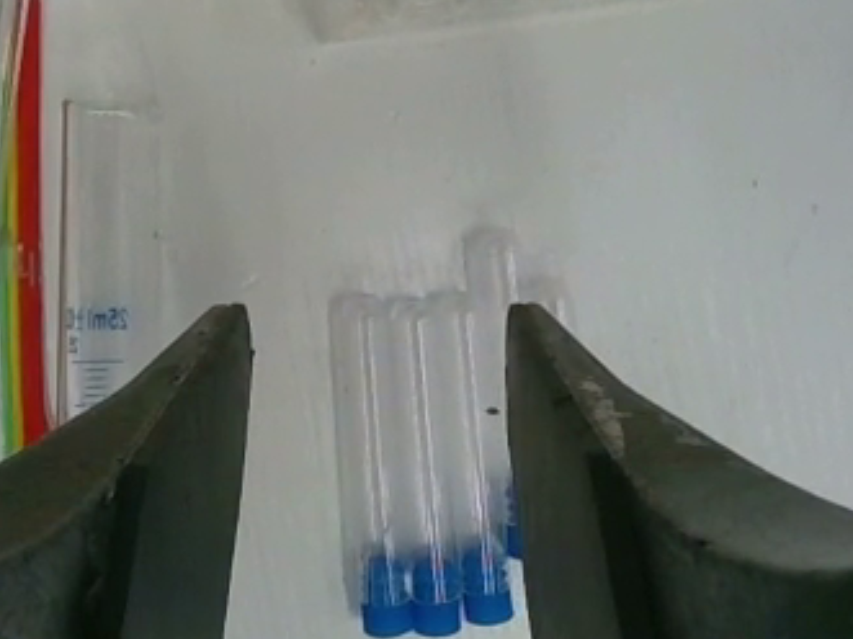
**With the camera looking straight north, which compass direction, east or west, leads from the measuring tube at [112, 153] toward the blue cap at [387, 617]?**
East.

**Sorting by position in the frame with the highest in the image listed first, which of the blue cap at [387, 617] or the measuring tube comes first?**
The measuring tube.

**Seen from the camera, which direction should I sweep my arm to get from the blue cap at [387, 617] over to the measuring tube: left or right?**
Left.

